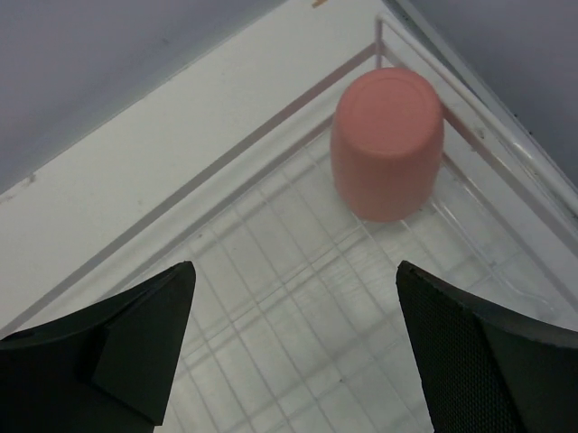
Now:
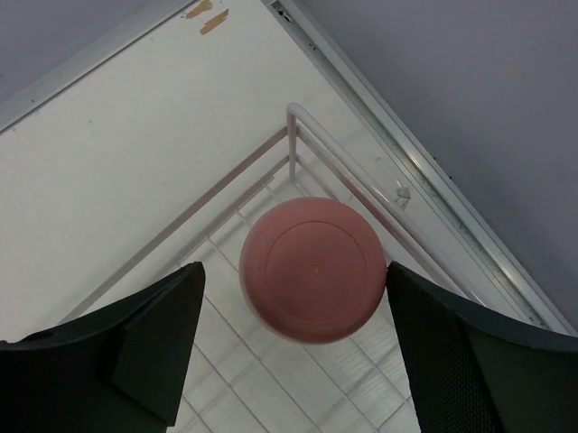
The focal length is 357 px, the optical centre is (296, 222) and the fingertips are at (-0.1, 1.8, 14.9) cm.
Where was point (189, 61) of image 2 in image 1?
[302, 28]
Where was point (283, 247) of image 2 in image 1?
[360, 105]
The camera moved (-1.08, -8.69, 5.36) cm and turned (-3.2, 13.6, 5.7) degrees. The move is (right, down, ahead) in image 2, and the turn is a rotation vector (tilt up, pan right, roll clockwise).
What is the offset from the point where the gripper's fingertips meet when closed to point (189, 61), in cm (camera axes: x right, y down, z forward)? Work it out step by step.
Same point in image 1: (302, 28)
Lens distortion: small
Corrected for the turn = (302, 28) rotated by (3.2, -13.6, -5.7) degrees = (193, -1)
Disparity in y = -1 - 61 = -62 px
Pixels from centre = -1 - 222 = -223 px
Depth = (focal length · move down - pixels from centre · move ahead) / disparity = (357 · (-8.69) - (-223) · 5.36) / (-62) = (-3102.33 - (-1195.28)) / (-62) = -1907.05 / (-62) = 30.8 cm
Right of the camera ≈ -9.4 cm
Down from the camera ≈ -14.0 cm
Offset = (right, down, depth) - fingertips = (-9.4, -14.0, 30.8) - (-0.1, 1.8, 14.9) = (-9.3, -15.8, 15.9) cm
Between the fingers? no
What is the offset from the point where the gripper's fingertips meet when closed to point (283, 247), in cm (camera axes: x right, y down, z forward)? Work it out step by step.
Same point in image 1: (360, 105)
Lens distortion: small
Corrected for the turn = (360, 105) rotated by (3.2, -13.6, -5.7) degrees = (262, 82)
Disparity in y = 82 - 247 = -165 px
Pixels from centre = 82 - 222 = -140 px
Depth = (focal length · move down - pixels from centre · move ahead) / disparity = (357 · (-8.69) - (-140) · 5.36) / (-165) = (-3102.33 - (-750.4)) / (-165) = -2351.93 / (-165) = 14.3 cm
Right of the camera = (x - centre x) · depth / focal length = (283 - 296) · 14.3 / 357 = -0.5 cm
Down from the camera = (y - centre y) · depth / focal length = (247 - 222) · 14.3 / 357 = 1.0 cm
Offset = (right, down, depth) - fingertips = (-0.5, 1.0, 14.3) - (-0.1, 1.8, 14.9) = (-0.4, -0.8, -0.6) cm
Between the fingers? maybe
